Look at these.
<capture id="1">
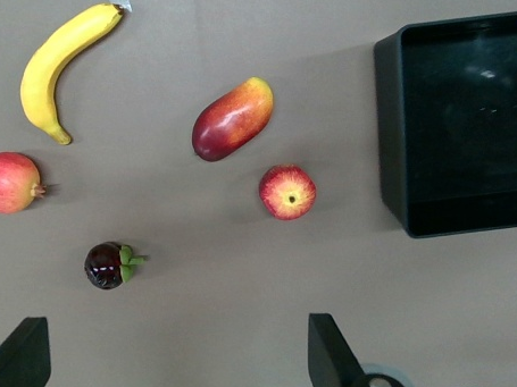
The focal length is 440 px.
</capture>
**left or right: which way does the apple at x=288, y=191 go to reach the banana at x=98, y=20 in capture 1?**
left

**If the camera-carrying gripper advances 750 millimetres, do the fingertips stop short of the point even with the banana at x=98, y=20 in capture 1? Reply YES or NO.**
NO

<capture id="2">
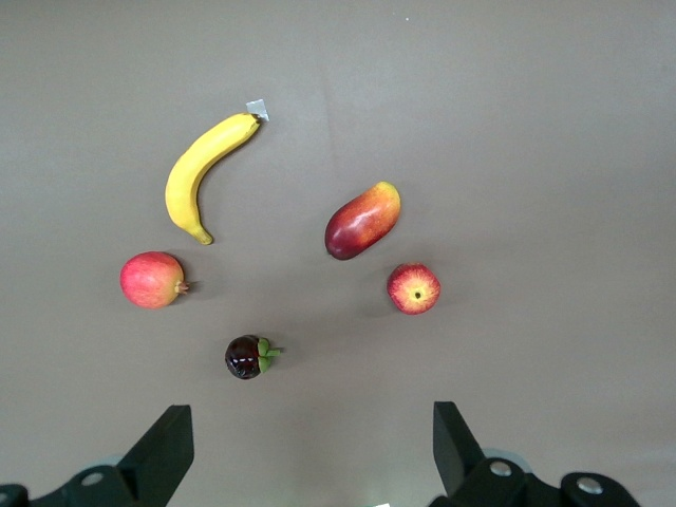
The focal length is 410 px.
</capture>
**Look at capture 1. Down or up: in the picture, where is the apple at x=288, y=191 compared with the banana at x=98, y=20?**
down

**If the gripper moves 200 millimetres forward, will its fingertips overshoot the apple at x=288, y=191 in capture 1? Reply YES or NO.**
NO

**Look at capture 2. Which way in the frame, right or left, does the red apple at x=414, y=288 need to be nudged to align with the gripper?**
left

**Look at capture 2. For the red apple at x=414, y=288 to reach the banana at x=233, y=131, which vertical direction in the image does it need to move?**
up

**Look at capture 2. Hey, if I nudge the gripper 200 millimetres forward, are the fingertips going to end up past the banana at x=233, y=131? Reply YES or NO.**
NO

